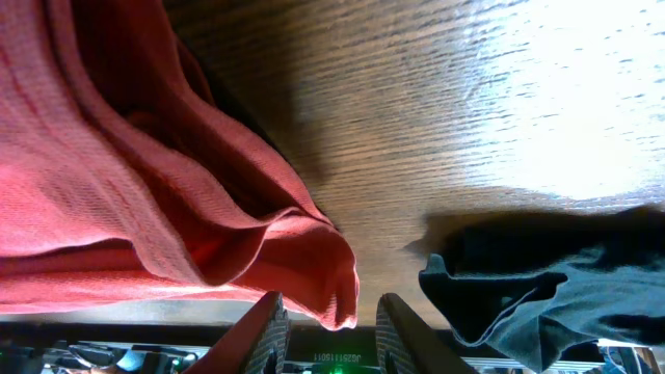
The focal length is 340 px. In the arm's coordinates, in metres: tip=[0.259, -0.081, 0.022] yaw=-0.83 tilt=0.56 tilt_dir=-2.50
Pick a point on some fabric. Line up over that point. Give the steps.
Fabric: at (158, 209)
Where the gripper would land: (335, 208)
Offset right in the image ~ -0.030 m
Offset up in the image ~ 0.047 m
Image right, in the arm's axes = (cos(yaw), sin(yaw)) = (cos(-0.83), sin(-0.83)) = (0.675, -0.738)
Image up, in the arm's axes = (-sin(yaw), cos(yaw)) = (0.738, 0.675)
Move = offset right * image right + offset up * image up = -0.030 * (0.675, -0.738) + 0.047 * (0.738, 0.675) = (0.014, 0.054) m
Goal = tip + move = (0.259, -0.081) + (0.014, 0.054) = (0.273, -0.027) m
Length of the move = sqrt(0.014**2 + 0.054**2) = 0.056 m
Lined up before moving (within 0.02 m)? 0.056 >= 0.02, so no
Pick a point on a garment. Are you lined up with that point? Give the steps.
Garment: at (553, 291)
Where the gripper would land: (335, 208)
Offset right in the image ~ 0.093 m
Offset up in the image ~ -0.044 m
Image right, in the arm's axes = (cos(yaw), sin(yaw)) = (cos(-0.83), sin(-0.83)) = (0.675, -0.738)
Image up, in the arm's axes = (-sin(yaw), cos(yaw)) = (0.738, 0.675)
Move = offset right * image right + offset up * image up = 0.093 * (0.675, -0.738) + (-0.044) * (0.738, 0.675) = (0.030, -0.098) m
Goal = tip + move = (0.259, -0.081) + (0.030, -0.098) = (0.289, -0.179) m
Length of the move = sqrt(0.030**2 + (-0.098)**2) = 0.102 m
Lined up (within 0.02 m)? 0.102 >= 0.02, so no
